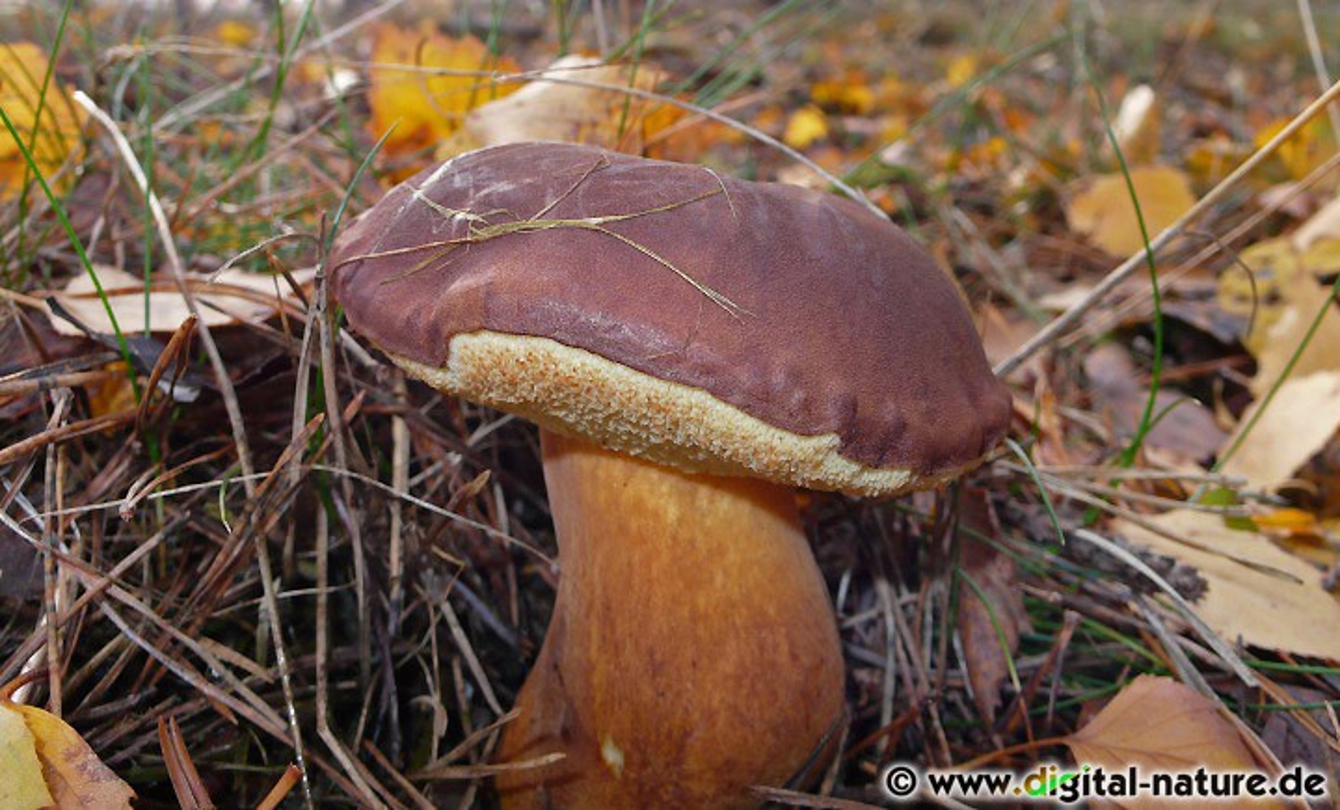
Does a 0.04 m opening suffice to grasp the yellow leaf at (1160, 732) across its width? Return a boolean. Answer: true
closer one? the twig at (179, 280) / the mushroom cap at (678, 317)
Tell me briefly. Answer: The mushroom cap is closer to the camera.
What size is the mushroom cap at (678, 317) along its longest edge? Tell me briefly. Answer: 0.091 m, roughly.
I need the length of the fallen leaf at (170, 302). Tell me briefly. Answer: 0.047 m end to end.
